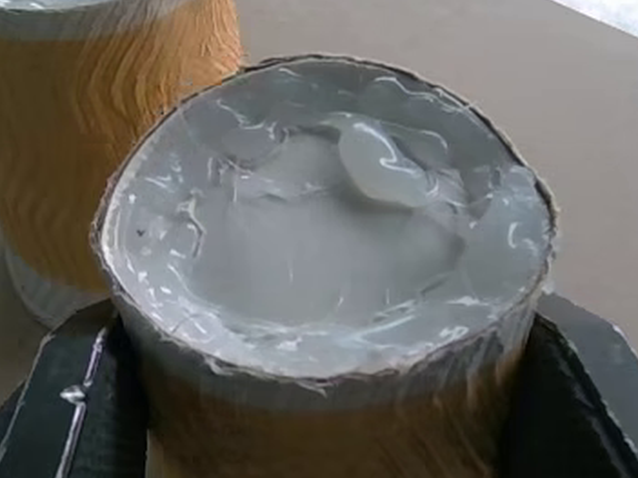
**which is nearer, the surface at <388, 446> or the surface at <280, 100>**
the surface at <388, 446>

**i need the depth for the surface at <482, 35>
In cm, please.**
about 24.4 cm

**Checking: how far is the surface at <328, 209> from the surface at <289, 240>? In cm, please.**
about 0.6 cm

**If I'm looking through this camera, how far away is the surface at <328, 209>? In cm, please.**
about 8.9 cm

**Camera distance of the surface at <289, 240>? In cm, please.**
about 8.7 cm

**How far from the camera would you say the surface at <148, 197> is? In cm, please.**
about 9.1 cm

